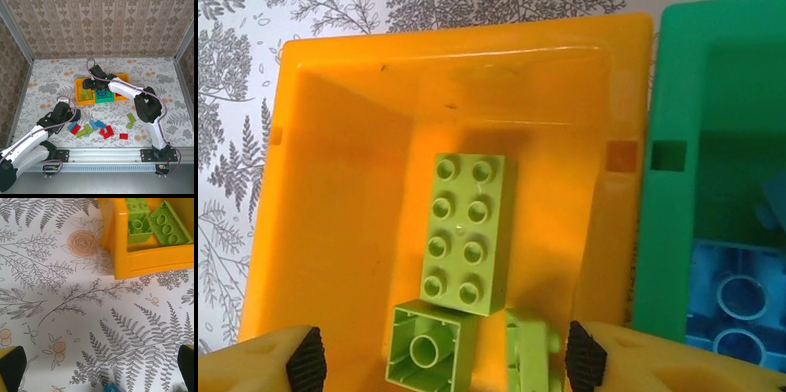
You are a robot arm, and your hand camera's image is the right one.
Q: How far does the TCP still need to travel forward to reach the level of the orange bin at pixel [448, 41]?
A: In the gripper's forward direction, the gap from the tips to the orange bin at pixel [448, 41] measures 57 millimeters.
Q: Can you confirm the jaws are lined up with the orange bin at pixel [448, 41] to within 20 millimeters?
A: No.
